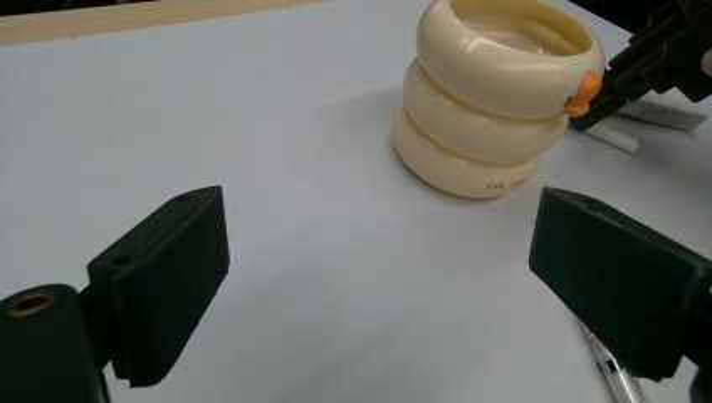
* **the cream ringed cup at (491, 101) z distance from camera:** 180mm
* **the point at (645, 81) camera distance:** 244mm
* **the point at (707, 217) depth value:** 261mm
